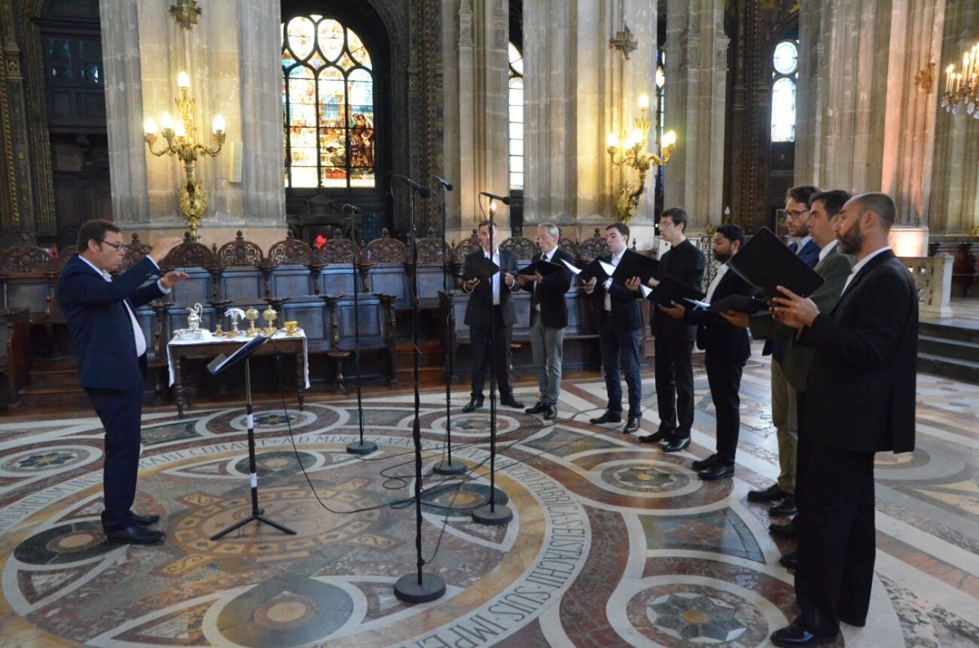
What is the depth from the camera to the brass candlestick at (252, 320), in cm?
763.3
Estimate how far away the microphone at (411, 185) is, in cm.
412.5
